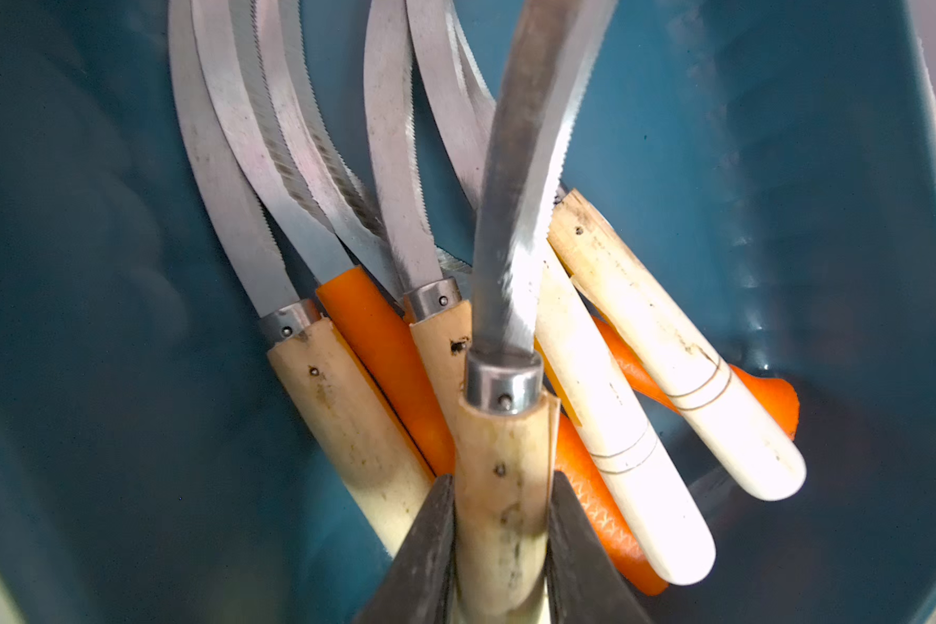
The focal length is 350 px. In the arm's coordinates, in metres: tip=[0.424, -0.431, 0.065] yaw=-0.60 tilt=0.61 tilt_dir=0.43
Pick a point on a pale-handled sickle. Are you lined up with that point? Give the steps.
Pale-handled sickle: pixel (503, 464)
Where the gripper would land, going straight down: (496, 494)
Error right in the image ≈ -0.010 m
Error up in the image ≈ 0.020 m
Image right, in the arm's axes = (cos(yaw), sin(yaw)) = (cos(-0.60), sin(-0.60)) = (0.825, -0.565)
Image up, in the arm's axes = (-sin(yaw), cos(yaw)) = (0.565, 0.825)
Move = error right × image right + error up × image up = -0.010 × (0.825, -0.565) + 0.020 × (0.565, 0.825) = (0.003, 0.022) m
New position = tip + move = (0.424, -0.431) + (0.003, 0.022) = (0.427, -0.409) m
Length of the move = √(0.003² + 0.022²) = 0.022 m
Lined up (within 0.02 m)? 0.022 ≥ 0.02, so no
